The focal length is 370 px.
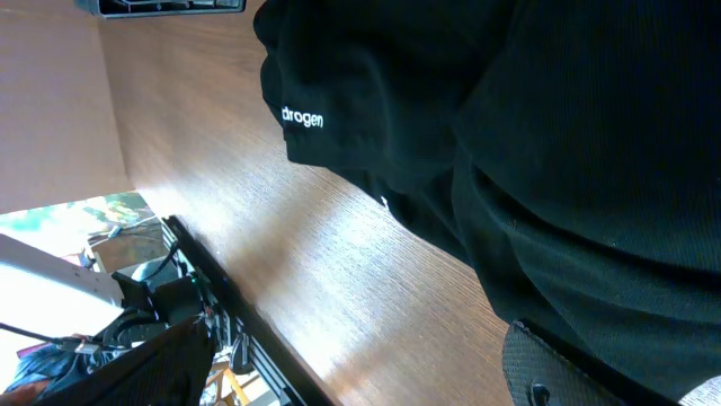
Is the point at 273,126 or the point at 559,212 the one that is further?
the point at 273,126

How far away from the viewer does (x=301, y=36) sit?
217mm

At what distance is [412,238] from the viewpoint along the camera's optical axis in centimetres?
25.1

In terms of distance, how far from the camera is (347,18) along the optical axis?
0.21 meters

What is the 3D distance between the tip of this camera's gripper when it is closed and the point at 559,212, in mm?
90

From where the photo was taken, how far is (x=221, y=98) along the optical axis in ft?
1.39

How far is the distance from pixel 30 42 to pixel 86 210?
2228 millimetres

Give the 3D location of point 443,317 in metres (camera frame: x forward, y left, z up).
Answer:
(0.247, -0.058, -0.078)

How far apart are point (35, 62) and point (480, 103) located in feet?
3.10

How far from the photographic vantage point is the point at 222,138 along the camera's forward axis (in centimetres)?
44.5

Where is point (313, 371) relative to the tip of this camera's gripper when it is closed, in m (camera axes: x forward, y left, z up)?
(0.314, 0.049, -0.156)

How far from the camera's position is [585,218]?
12.8cm

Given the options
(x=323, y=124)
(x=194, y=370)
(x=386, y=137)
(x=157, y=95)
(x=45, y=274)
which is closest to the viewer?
(x=194, y=370)

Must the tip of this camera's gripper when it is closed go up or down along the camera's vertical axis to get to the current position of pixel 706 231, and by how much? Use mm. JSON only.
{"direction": "up", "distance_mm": 26}

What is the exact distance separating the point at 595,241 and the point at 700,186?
0.03m

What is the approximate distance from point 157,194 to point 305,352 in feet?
1.69

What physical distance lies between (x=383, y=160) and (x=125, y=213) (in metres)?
2.94

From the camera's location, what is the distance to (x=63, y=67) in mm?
771

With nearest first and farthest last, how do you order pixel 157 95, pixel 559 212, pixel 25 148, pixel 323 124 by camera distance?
pixel 559 212 → pixel 323 124 → pixel 157 95 → pixel 25 148

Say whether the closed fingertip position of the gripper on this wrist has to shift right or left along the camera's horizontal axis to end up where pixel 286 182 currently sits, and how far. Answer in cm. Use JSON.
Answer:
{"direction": "left", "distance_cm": 6.8}

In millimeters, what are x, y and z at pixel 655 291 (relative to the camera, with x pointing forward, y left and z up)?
(120, -99, -30)

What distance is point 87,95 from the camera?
2.683ft

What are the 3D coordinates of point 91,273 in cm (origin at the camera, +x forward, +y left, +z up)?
(44.5, 32.6, -8.8)

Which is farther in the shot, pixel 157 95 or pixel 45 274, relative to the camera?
pixel 157 95

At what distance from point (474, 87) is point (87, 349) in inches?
21.28

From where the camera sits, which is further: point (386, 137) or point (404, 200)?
point (404, 200)

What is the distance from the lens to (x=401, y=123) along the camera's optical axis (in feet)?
0.61
